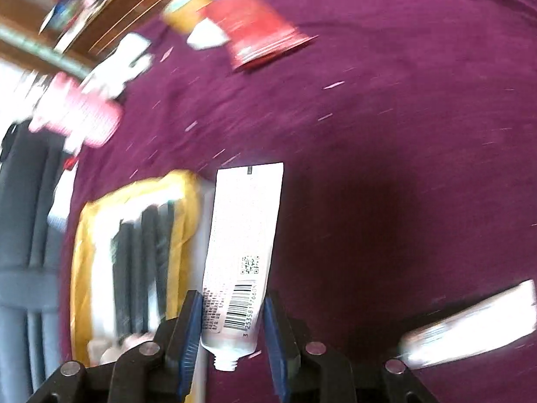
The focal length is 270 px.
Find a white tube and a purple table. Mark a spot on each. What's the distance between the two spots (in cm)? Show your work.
White tube: pixel (242, 248), depth ≈ 11.9 cm
Purple table: pixel (396, 139), depth ≈ 16.1 cm
Offset across the image ≈ 13.9 cm
Depth offset = 16.1 − 11.9 = 4.2 cm
Straight-line distance = √(offset across the image² + depth offset²) = √(13.9² + 4.2²) = 14.5 cm
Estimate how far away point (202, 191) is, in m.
0.226
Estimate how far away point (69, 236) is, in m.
0.430
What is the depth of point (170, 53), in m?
0.369
